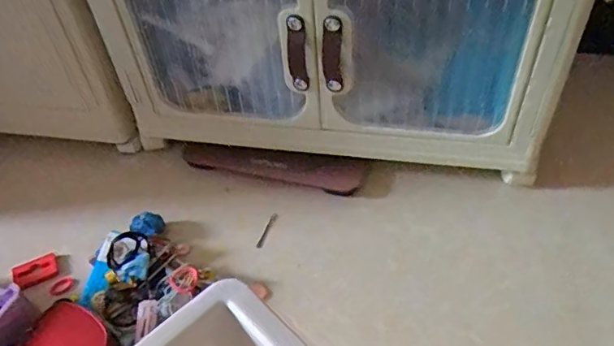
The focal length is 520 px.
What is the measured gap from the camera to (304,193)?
0.690m

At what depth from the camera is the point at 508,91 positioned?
0.557m

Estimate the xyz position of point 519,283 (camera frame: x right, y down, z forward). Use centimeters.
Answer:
(24.0, 12.4, 58.4)

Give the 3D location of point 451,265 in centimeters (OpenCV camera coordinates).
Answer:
(16.9, 10.8, 60.4)

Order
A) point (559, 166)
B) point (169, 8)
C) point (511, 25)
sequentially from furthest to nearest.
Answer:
point (559, 166) > point (169, 8) > point (511, 25)

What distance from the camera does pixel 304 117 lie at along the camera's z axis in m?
0.641

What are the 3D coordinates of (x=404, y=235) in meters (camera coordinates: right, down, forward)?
(0.120, 0.077, 0.639)

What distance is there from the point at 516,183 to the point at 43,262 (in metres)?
0.605

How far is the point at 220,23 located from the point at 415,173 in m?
0.313

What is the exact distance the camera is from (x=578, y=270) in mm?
588

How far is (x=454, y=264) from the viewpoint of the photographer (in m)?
0.605

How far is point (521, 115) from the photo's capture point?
0.572m

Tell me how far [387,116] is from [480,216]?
17.3 cm

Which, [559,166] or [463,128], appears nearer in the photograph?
[463,128]

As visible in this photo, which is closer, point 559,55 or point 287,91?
point 559,55

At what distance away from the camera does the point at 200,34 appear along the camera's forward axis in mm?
608

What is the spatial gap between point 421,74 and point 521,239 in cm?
23.6

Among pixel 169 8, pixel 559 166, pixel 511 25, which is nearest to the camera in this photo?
pixel 511 25

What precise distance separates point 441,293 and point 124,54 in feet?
1.611

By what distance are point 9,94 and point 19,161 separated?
10.3cm

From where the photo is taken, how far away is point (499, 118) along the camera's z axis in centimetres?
58.4

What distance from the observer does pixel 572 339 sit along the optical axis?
1.747ft

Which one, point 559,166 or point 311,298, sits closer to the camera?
point 311,298
